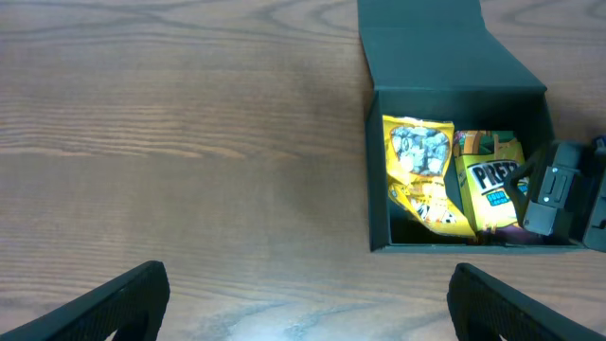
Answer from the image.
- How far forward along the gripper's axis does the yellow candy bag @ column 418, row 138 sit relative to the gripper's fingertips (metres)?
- The gripper's remaining advance to be level with the yellow candy bag @ column 418, row 138 is 0.293 meters.
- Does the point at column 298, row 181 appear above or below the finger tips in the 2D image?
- In the 2D image, the point at column 298, row 181 is above the finger tips.
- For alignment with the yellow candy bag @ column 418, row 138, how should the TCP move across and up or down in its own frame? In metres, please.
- In the gripper's own frame, pointing the fingers straight at the yellow candy bag @ column 418, row 138 calls for a shift of 0.141 meters to the right and 0.061 meters down.
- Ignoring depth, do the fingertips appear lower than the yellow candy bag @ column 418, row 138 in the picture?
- Yes.
